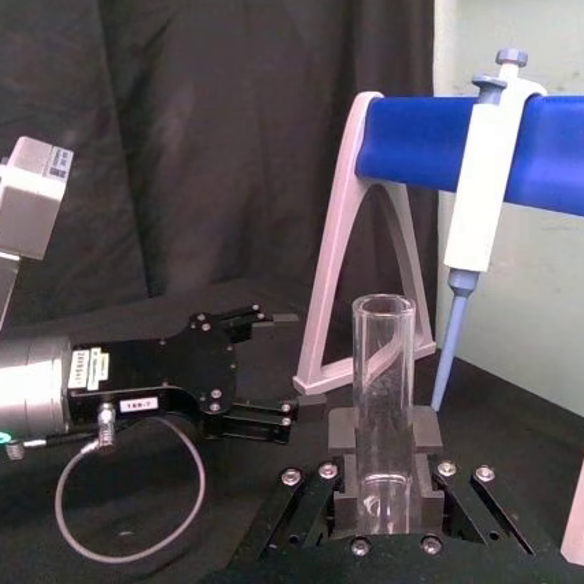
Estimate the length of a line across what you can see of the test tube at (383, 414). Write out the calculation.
Real size ≈ 1.5 cm
Endpoints: (356, 414), (410, 414)
Apparent size = 410 - 356 = 54 px
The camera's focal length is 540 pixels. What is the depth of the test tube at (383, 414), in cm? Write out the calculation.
Depth = focal length * real size / apparent size = 540 * 1.5 / 54 = 15.0 cm
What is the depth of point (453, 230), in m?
0.343
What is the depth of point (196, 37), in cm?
69.5
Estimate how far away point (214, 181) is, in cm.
75.7
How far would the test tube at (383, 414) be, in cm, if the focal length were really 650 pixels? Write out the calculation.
Depth = focal length * real size / apparent size = 650 * 1.5 / 54 = 18.1 cm
